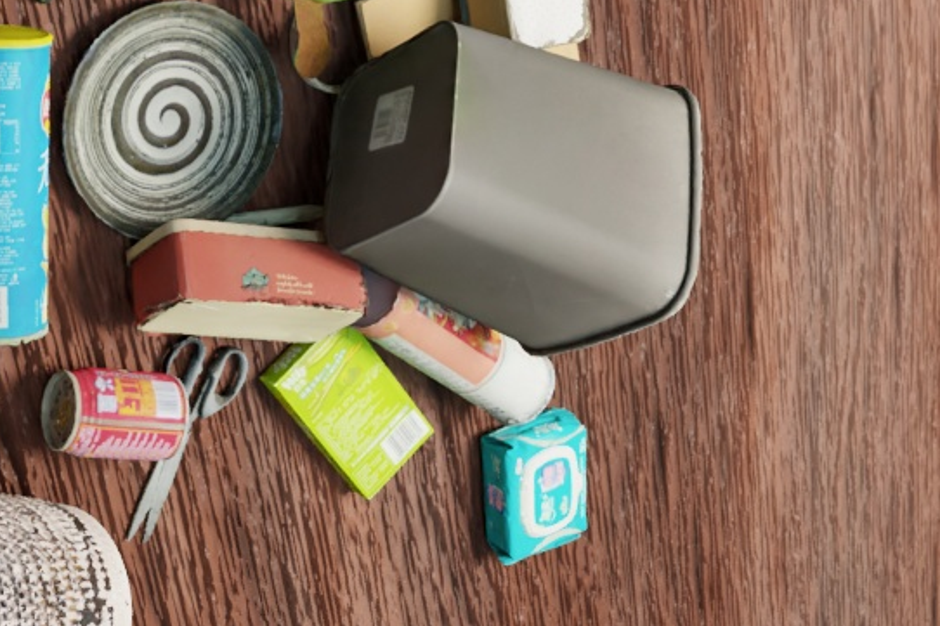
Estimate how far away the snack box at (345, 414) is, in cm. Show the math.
Opposite edges: (294, 344), (401, 468)
Real size parallel to the image plane ≈ 13.6 cm
Size in the image = sqrt((401 - 294)^2 + (468 - 344)^2) = 164 px
Focal length ≈ 1590 px
Distance from the camera = focal length * real size / size in the image = 1590 * 13.6 / 164 = 131.9 cm
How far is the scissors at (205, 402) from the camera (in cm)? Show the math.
Opposite edges: (190, 336), (144, 542)
Real size parallel to the image plane ≈ 16.7 cm
Size in the image = sqrt((190 - 144)^2 + (542 - 336)^2) = 211 px
Distance from the camera = focal length * real size / size in the image = 1590 * 16.7 / 211 = 125.8 cm
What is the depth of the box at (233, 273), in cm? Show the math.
Opposite edges: (129, 275), (365, 290)
Real size parallel to the image plane ≈ 17.7 cm
Size in the image = sqrt((365 - 129)^2 + (290 - 275)^2) = 236 px
Distance from the camera = focal length * real size / size in the image = 1590 * 17.7 / 236 = 119.2 cm
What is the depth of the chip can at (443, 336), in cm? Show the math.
Opposite edges: (360, 277), (556, 384)
Real size parallel to the image plane ≈ 18.4 cm
Size in the image = sqrt((556 - 360)^2 + (384 - 277)^2) = 223 px
Distance from the camera = focal length * real size / size in the image = 1590 * 18.4 / 223 = 131.2 cm
